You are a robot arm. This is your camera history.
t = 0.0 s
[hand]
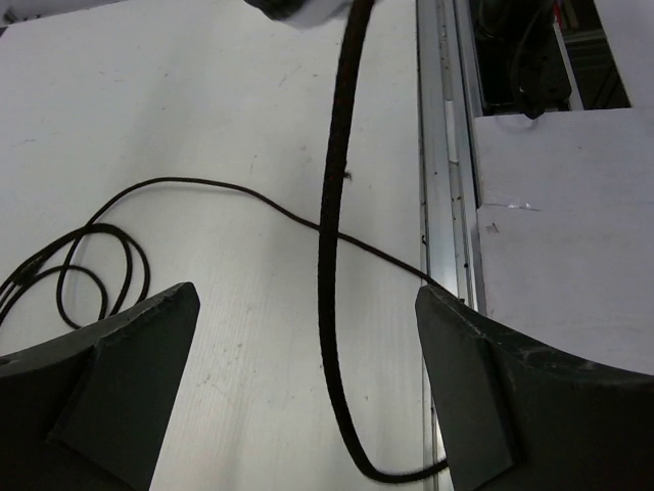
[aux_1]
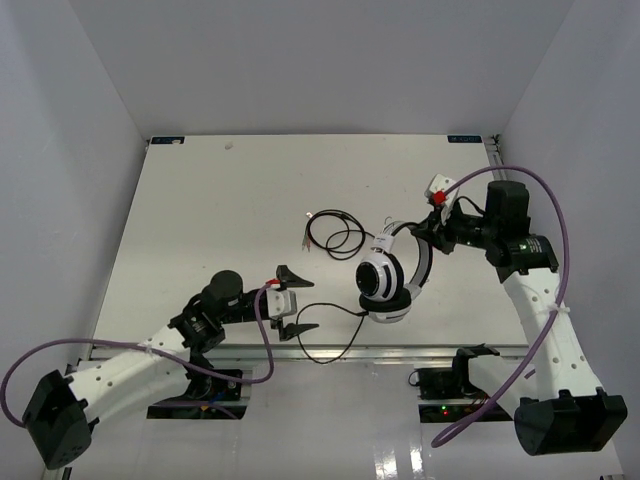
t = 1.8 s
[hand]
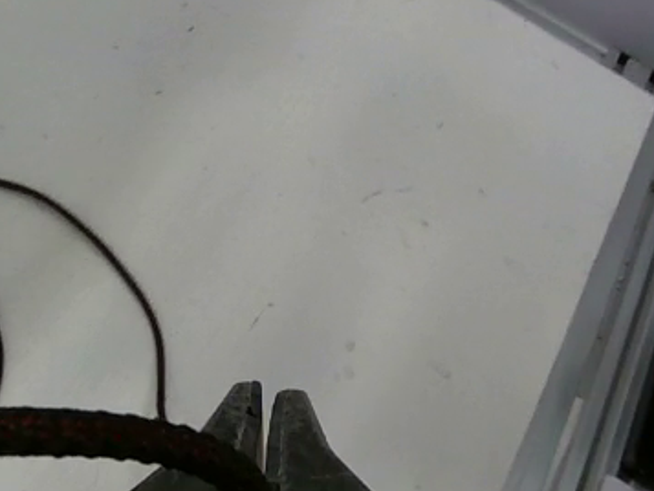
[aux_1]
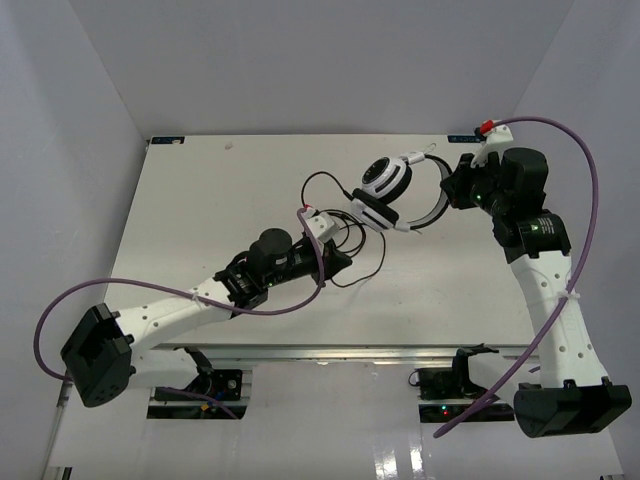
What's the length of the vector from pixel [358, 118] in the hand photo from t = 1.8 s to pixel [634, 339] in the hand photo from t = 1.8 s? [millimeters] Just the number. 223
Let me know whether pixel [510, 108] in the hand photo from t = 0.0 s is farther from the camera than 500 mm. No
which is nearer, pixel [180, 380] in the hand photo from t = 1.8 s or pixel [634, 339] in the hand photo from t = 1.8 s pixel [180, 380] in the hand photo from t = 1.8 s
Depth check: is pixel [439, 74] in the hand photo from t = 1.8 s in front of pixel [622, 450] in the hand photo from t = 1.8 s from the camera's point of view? No
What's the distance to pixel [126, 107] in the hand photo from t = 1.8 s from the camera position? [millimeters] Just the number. 432
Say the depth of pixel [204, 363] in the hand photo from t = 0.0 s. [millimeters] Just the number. 301
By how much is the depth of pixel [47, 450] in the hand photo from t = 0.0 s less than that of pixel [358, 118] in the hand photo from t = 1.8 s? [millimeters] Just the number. 409
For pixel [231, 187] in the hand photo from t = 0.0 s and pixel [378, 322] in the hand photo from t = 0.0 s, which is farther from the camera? pixel [231, 187] in the hand photo from t = 0.0 s
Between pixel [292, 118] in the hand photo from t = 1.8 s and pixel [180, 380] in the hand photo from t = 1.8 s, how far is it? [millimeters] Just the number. 192
